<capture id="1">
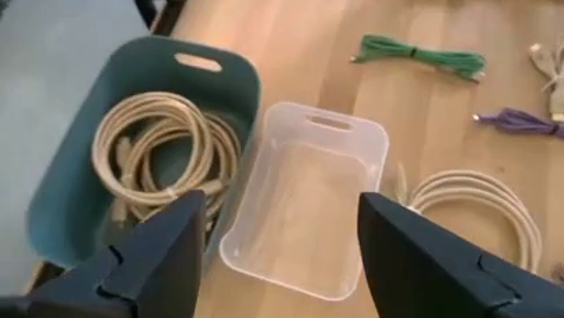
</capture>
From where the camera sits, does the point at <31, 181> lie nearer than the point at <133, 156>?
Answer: nope
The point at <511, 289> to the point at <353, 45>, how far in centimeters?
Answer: around 61.5 cm
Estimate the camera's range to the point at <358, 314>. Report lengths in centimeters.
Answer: around 50.8 cm
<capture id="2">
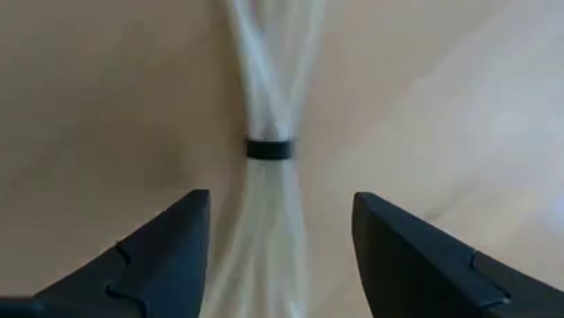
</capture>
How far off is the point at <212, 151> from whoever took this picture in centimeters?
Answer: around 11.6 cm
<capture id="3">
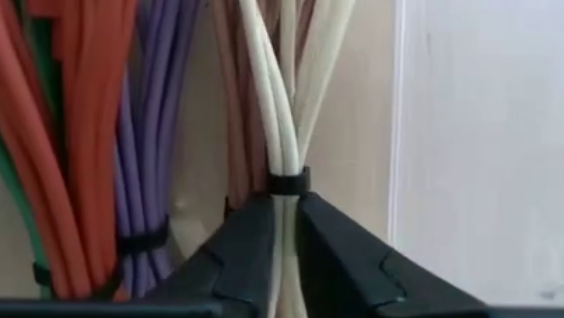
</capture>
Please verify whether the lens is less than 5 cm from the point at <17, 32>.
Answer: nope
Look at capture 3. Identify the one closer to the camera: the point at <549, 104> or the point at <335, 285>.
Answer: the point at <335, 285>
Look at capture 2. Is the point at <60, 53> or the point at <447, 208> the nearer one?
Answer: the point at <60, 53>
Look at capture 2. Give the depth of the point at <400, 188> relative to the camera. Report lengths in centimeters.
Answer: around 15.5 cm
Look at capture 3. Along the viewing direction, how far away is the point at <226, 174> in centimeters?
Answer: around 11.6 cm
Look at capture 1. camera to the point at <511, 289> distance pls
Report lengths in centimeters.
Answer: around 6.6 cm
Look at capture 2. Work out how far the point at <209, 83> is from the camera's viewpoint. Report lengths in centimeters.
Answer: around 10.8 cm
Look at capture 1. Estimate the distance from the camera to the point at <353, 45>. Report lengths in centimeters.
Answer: around 65.0 cm
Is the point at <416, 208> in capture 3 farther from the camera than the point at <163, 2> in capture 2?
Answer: yep
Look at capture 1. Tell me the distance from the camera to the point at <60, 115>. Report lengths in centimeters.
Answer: around 162.0 cm
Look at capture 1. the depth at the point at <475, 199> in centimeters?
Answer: around 55.4 cm
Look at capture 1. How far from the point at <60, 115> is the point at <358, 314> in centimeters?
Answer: around 147.6 cm
